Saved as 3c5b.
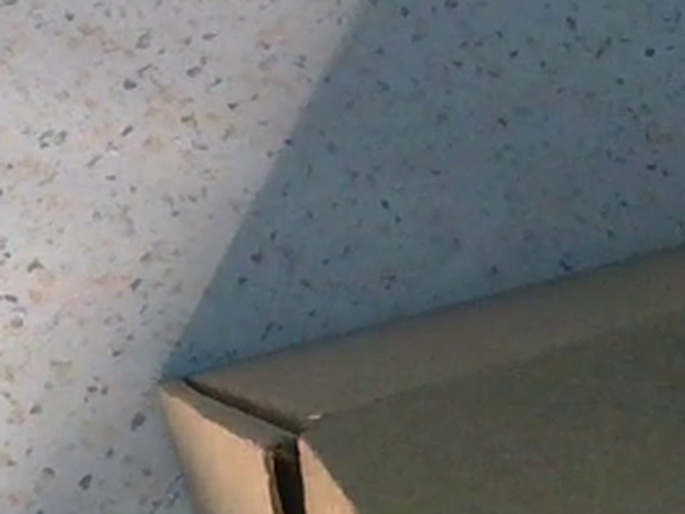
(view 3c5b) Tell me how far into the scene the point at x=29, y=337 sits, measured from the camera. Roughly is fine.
24 cm
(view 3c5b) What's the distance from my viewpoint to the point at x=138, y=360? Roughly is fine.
25 cm
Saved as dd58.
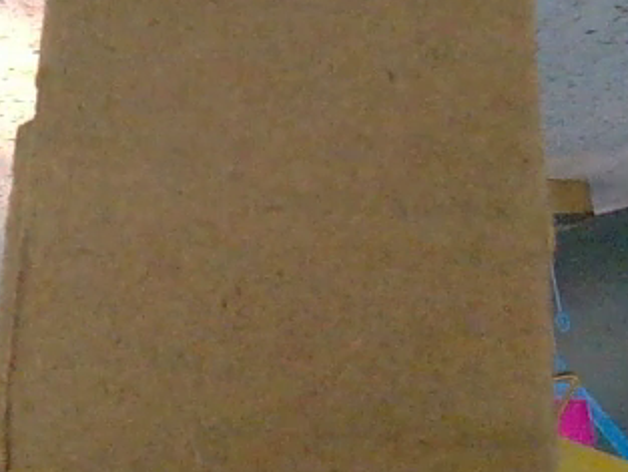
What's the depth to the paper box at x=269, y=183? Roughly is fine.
6 cm
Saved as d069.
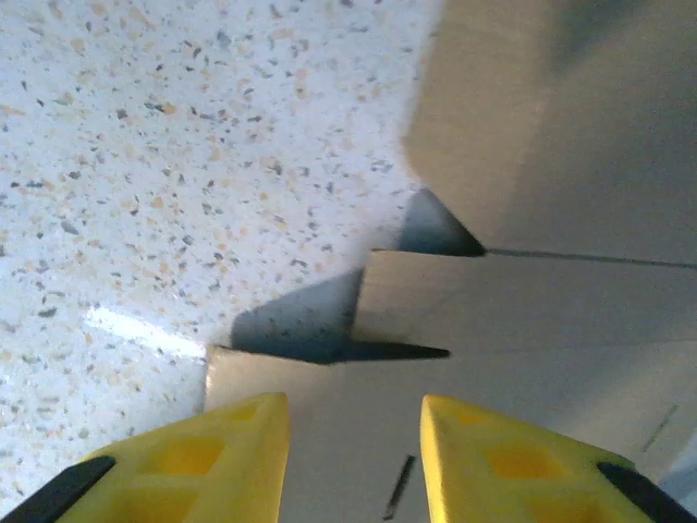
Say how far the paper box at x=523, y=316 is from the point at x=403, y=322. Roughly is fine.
6 cm
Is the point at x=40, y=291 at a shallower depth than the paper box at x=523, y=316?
Yes
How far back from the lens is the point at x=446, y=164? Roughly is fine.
14 cm
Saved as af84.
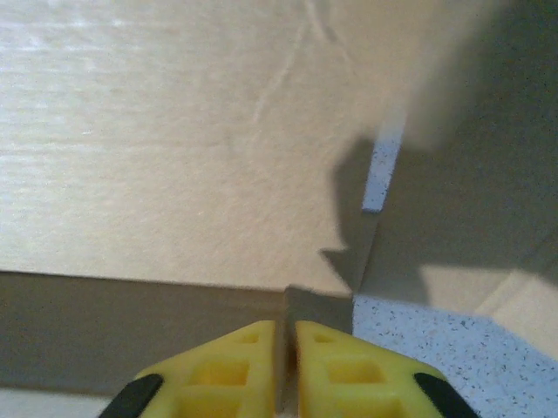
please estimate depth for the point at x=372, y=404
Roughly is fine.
6 cm
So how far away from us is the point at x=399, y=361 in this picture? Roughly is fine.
7 cm
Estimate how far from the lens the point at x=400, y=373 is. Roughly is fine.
6 cm
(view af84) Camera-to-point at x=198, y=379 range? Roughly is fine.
7 cm
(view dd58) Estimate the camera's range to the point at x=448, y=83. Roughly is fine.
6 cm
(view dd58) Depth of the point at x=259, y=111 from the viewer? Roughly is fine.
6 cm
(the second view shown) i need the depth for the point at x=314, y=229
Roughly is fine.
6 cm
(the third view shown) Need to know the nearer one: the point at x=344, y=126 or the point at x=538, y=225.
The point at x=344, y=126
